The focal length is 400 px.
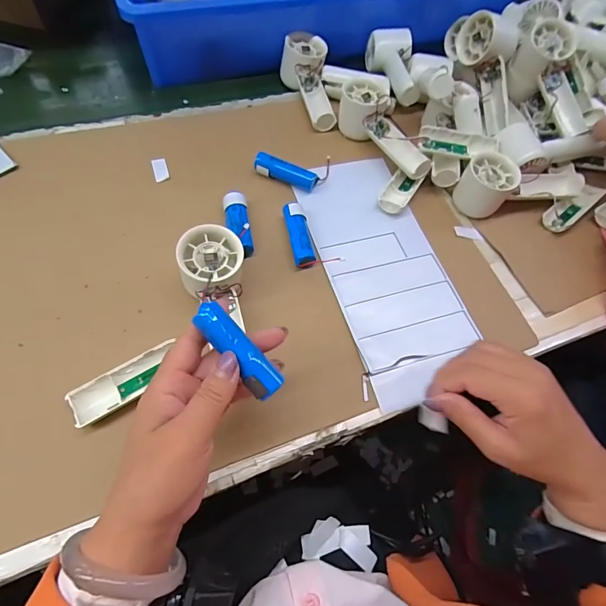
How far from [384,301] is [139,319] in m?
0.24

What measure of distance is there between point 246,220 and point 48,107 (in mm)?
453

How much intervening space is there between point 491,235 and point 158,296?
1.244 feet

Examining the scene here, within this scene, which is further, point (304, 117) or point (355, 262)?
point (304, 117)

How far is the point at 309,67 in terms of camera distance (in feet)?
1.74

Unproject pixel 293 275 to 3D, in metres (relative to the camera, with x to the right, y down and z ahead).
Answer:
(-0.009, -0.029, 0.409)

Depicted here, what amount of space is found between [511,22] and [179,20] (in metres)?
0.42

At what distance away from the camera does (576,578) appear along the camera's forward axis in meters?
0.28

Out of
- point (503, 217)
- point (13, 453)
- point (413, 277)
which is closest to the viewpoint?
point (13, 453)

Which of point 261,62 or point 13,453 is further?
point 261,62

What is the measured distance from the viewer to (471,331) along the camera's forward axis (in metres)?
0.40

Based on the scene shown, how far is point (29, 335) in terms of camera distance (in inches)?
13.80

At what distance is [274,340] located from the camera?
10.97 inches

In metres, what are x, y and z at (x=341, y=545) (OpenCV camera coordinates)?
(0.033, 0.208, 0.339)

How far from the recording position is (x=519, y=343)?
414 mm

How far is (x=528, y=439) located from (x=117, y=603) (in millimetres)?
266

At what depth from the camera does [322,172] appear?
1.561 ft

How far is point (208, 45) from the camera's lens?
52.2 cm

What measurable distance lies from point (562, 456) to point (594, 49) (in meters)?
0.55

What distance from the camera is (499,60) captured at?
0.50 meters

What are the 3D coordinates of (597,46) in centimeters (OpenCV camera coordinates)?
(38.9, -33.9, 52.2)

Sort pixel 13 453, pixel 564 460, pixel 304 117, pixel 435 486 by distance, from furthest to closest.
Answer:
pixel 435 486 → pixel 304 117 → pixel 13 453 → pixel 564 460

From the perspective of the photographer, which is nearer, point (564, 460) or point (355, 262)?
point (564, 460)
